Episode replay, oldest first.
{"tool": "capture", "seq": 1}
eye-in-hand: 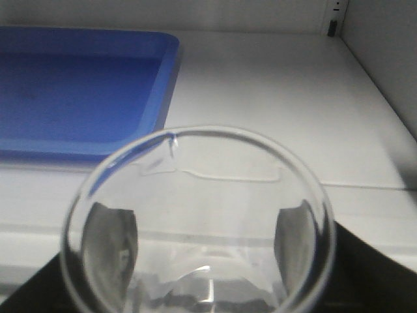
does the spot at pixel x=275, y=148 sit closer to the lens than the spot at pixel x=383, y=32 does yes
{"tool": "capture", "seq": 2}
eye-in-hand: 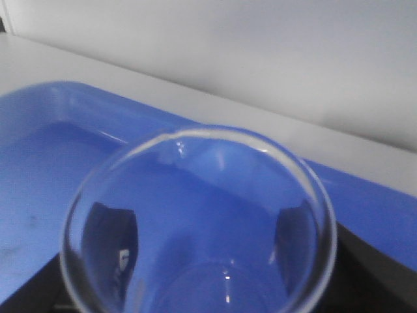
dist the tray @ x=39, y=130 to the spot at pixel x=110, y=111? 76mm
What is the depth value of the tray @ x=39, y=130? 287mm
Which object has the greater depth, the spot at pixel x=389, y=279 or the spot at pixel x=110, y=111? the spot at pixel x=110, y=111
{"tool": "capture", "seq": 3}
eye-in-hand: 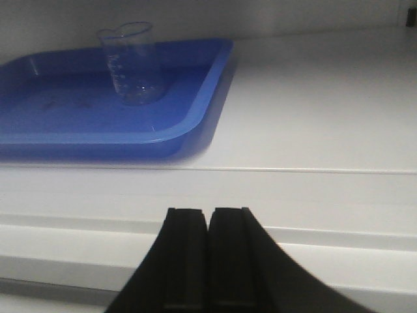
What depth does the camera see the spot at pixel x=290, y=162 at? 230mm
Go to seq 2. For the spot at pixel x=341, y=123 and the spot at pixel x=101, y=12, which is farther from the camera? the spot at pixel x=101, y=12
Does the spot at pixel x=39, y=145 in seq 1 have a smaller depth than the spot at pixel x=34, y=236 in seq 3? no
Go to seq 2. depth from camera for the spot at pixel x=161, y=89 361mm
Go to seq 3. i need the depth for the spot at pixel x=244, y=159 241mm
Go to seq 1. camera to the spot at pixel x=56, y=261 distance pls 80mm
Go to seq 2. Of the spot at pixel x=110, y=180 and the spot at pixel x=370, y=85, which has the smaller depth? the spot at pixel x=110, y=180
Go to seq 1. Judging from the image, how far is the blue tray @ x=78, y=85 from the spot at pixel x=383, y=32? 376mm
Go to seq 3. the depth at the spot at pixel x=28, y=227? 209mm
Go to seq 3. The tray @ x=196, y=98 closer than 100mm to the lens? no
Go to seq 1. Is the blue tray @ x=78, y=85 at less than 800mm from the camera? yes
